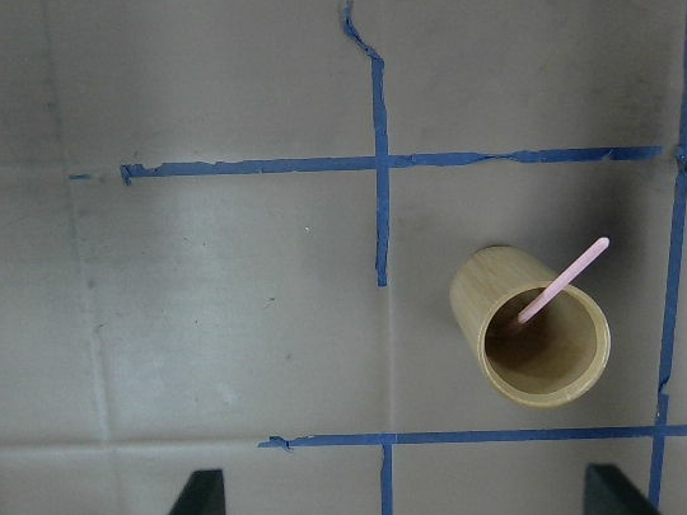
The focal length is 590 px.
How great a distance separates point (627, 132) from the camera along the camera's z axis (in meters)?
0.450

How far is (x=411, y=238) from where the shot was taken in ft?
1.555

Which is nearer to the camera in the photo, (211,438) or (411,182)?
(411,182)

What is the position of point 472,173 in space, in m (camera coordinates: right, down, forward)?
(0.102, -0.066, 0.461)

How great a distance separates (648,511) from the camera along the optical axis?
11.8 cm

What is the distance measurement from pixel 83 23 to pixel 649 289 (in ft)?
1.614

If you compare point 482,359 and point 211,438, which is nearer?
point 482,359

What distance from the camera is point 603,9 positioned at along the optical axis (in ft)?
1.419

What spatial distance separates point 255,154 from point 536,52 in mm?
229

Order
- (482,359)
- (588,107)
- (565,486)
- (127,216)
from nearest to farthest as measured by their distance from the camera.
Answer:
(482,359)
(588,107)
(127,216)
(565,486)

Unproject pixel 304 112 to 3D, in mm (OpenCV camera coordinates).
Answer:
(-30, -112, 458)

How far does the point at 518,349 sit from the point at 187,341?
271 millimetres

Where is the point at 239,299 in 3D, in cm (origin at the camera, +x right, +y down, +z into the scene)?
(-8.6, 3.5, 49.1)

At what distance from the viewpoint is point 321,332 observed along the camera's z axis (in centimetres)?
49.4

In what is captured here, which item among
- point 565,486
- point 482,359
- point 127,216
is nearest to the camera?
point 482,359

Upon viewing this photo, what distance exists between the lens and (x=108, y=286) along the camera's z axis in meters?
0.493

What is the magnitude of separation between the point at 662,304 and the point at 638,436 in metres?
0.120

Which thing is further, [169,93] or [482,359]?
[169,93]

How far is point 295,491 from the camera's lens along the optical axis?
1.722 feet

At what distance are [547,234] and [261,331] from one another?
248 mm

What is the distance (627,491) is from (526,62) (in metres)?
0.382

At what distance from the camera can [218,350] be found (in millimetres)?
501

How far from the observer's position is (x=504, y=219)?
46.8 centimetres
